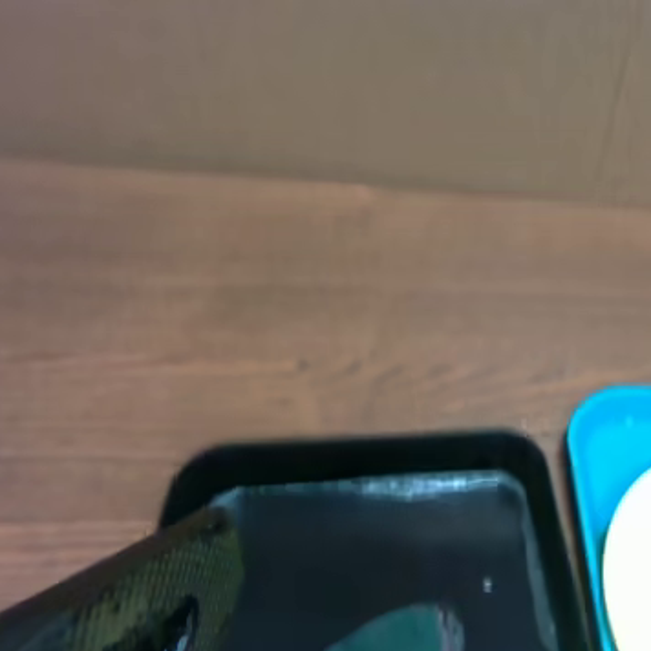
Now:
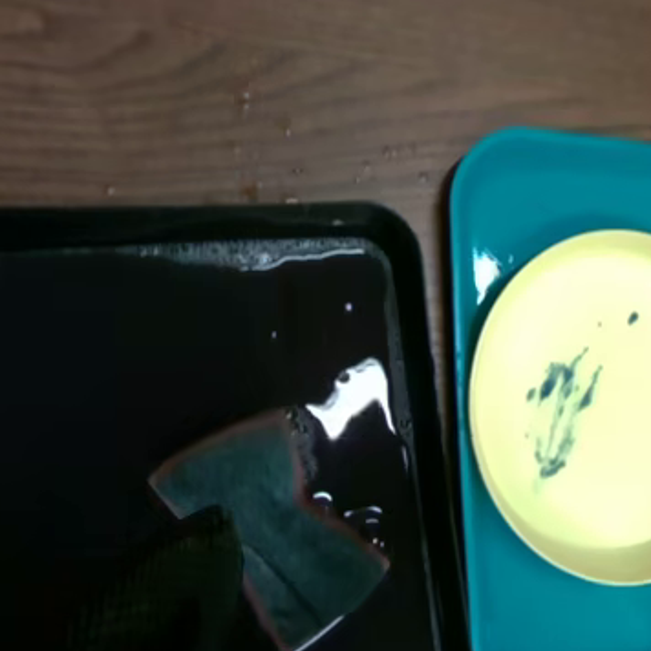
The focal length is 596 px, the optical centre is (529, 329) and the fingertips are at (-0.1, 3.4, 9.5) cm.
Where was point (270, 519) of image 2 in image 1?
out of view
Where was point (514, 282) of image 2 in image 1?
[633, 488]
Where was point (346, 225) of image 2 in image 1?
[486, 456]
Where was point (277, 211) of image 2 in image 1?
[434, 442]
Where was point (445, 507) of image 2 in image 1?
out of view
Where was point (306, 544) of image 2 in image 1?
out of view
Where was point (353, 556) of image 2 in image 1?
out of view
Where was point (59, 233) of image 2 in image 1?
[285, 469]
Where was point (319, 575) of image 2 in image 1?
out of view
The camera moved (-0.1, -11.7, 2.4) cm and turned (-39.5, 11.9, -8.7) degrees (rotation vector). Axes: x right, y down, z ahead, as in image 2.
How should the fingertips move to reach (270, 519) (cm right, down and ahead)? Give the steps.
Match in image 1: out of view, so can't triangulate
Depth ~ 24.8 cm
Right of the camera = (x - centre x) * depth / focal length = (270 - 529) * 24.8 / 596 = -10.8 cm
Down from the camera = (y - centre y) * depth / focal length = (519 - 329) * 24.8 / 596 = 7.9 cm
From the fingertips = (right, down, depth) - fingertips = (-10.8, 7.9, 24.8) - (-0.1, 3.4, 9.5) = (-10.7, 4.5, 15.3) cm
If I closed now, would that point be between the fingertips? no
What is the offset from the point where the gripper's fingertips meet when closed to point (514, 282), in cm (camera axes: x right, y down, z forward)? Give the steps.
Match in image 1: (633, 488)
Lens distortion: small
With the camera's turn undone = (633, 488) rotated by (39.5, -11.9, 8.7) degrees = (513, 62)
Shift in y = 62 - 282 = -220 px
Pixels from centre = 62 - 329 = -267 px
Depth = (focal length * move down - pixels from centre * move ahead) / shift = (596 * (-11.7) - (-267) * 2.4) / (-220) = (-6973.2 - (-640.8)) / (-220) = -6332.4 / (-220) = 28.8 cm
Right of the camera = (x - centre x) * depth / focal length = (514 - 529) * 28.8 / 596 = -0.7 cm
Down from the camera = (y - centre y) * depth / focal length = (282 - 329) * 28.8 / 596 = -2.3 cm
From the fingertips = (right, down, depth) - fingertips = (-0.7, -2.3, 28.8) - (-0.1, 3.4, 9.5) = (-0.6, -5.7, 19.3) cm
If I closed now, would that point be between the fingertips? no
